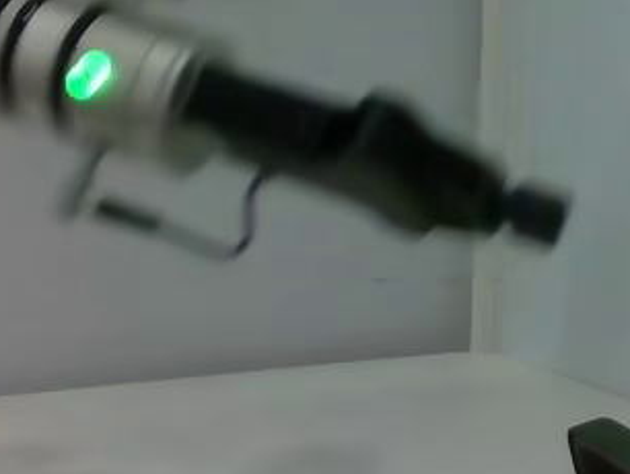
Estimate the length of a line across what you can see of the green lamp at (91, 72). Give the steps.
True span ≈ 2.0 cm
Endpoints: (68, 95), (108, 56)
Span in pixels = √((108 − 68)² + (95 − 56)²) = 56 px
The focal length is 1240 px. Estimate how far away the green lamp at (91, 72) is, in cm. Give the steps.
Distance from the camera = focal length × true span ÷ span in pixels = 1240 × 2.0 ÷ 56 = 44.3 cm
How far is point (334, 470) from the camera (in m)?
0.661
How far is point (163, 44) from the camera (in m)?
0.442
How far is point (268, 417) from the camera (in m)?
0.758
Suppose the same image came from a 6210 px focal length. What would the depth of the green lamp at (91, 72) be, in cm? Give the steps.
Distance from the camera = focal length × true span ÷ span in pixels = 6210 × 2.0 ÷ 56 = 221.8 cm
